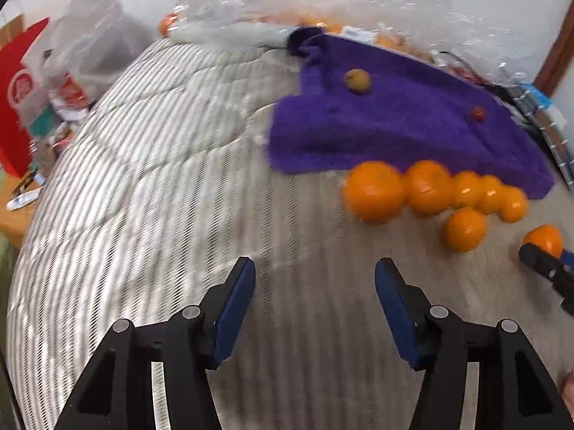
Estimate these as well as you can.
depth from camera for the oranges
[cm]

around 14.7cm

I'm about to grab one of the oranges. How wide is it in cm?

around 4.2cm

